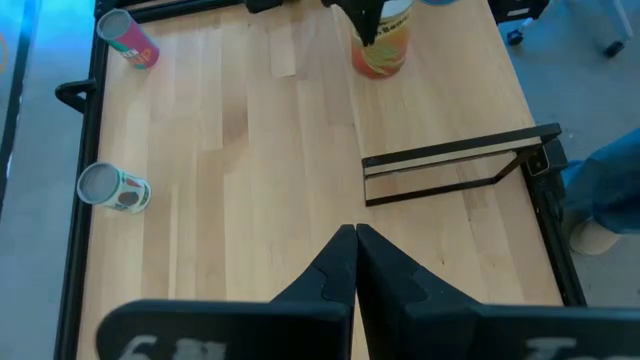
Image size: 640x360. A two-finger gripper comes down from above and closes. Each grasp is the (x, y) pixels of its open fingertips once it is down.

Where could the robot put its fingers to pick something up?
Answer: [[100, 213], [126, 164]]

